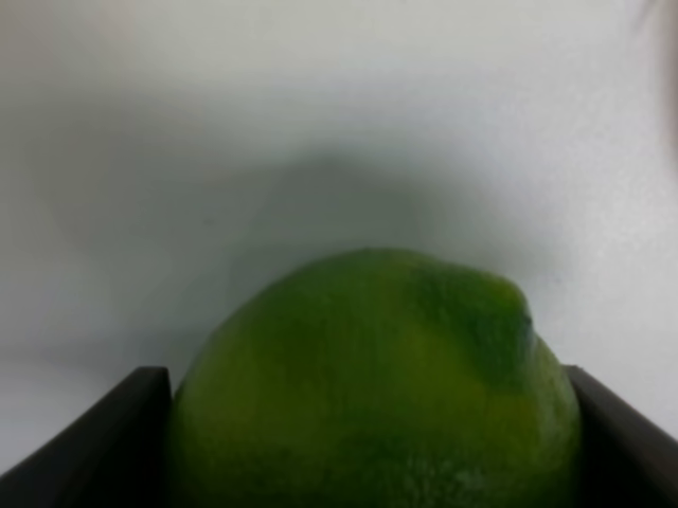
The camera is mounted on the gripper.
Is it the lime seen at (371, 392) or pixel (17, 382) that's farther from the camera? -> pixel (17, 382)
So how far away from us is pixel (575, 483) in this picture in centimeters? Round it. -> ~9 cm
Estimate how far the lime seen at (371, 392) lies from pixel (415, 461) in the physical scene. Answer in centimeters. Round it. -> ~1 cm
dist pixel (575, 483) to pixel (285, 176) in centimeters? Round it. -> ~7 cm
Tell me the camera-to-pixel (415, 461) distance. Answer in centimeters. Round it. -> ~7 cm
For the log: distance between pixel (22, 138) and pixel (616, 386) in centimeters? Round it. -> ~12 cm
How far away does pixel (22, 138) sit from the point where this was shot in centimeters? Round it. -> ~11 cm
